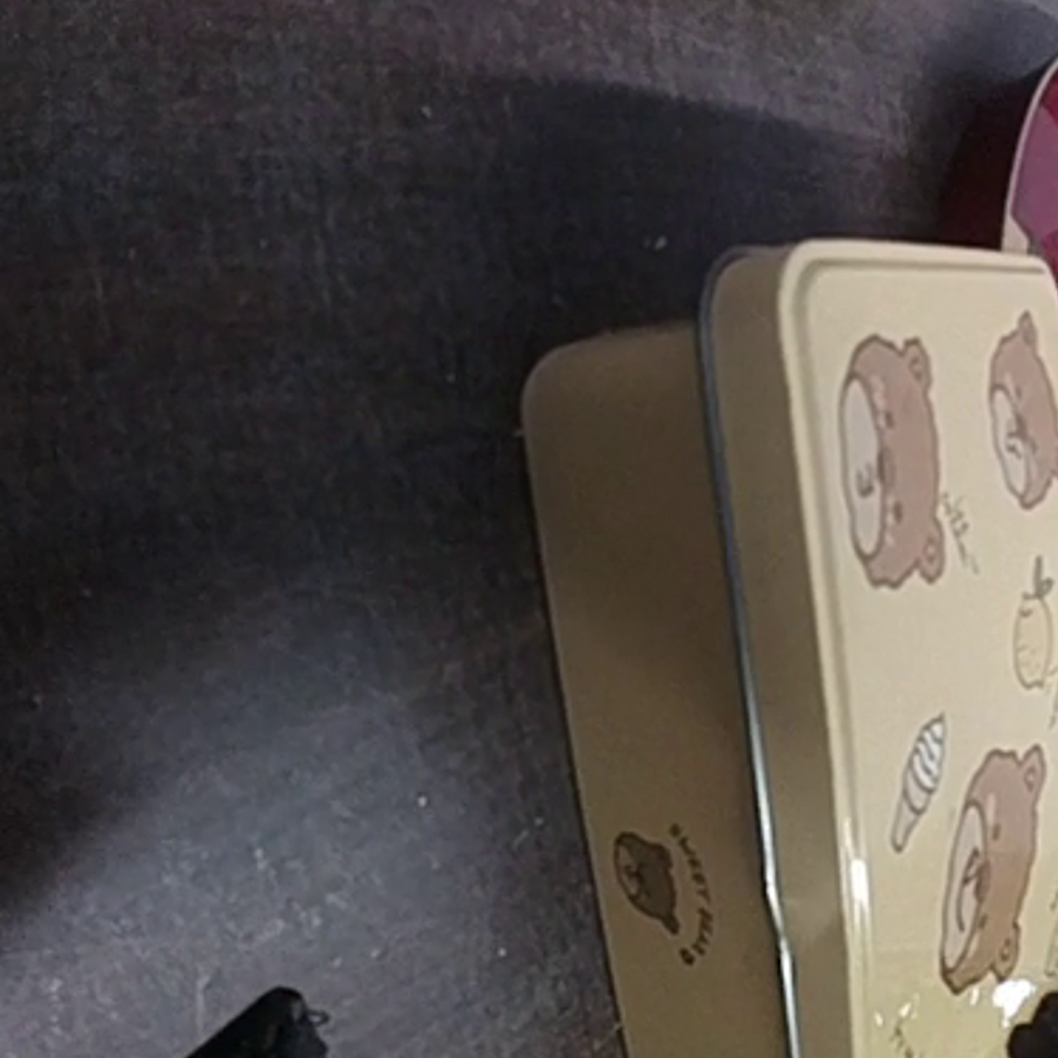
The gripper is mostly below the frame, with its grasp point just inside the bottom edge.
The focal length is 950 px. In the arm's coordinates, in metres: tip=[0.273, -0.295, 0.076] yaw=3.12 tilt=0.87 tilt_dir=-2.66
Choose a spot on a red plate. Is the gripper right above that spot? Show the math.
Red plate: pixel (1016, 142)
Where the gripper would land: (358, 875)
Offset right in the image ≈ 0.174 m
Offset up in the image ≈ 0.162 m
Image right, in the arm's axes = (cos(yaw), sin(yaw)) = (cos(3.12), sin(3.12)) = (-1.000, 0.022)
Image up, in the arm's axes = (-sin(yaw), cos(yaw)) = (-0.022, -1.000)
Move = offset right × image right + offset up × image up = 0.174 × (-1.000, 0.022) + 0.162 × (-0.022, -1.000) = (-0.178, -0.158) m
Target = tip + move = (0.273, -0.295) + (-0.178, -0.158) = (0.095, -0.453) m
Length of the move = √((-0.178)² + (-0.158)²) = 0.238 m
Lined up (within 0.02 m)? 0.238 ≥ 0.02, so no
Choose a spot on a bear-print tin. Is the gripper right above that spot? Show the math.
Bear-print tin: pixel (816, 524)
Where the gripper would land: (358, 875)
Offset right in the image ≈ 0.038 m
Offset up in the image ≈ 0.056 m
Image right, in the arm's axes = (cos(yaw), sin(yaw)) = (cos(3.12), sin(3.12)) = (-1.000, 0.022)
Image up, in the arm's axes = (-sin(yaw), cos(yaw)) = (-0.022, -1.000)
Move = offset right × image right + offset up × image up = 0.038 × (-1.000, 0.022) + 0.056 × (-0.022, -1.000) = (-0.039, -0.055) m
Target = tip + move = (0.273, -0.295) + (-0.039, -0.055) = (0.234, -0.350) m
Length of the move = √((-0.039)² + (-0.055)²) = 0.067 m
Lined up (within 0.02 m)? 0.067 ≥ 0.02, so no
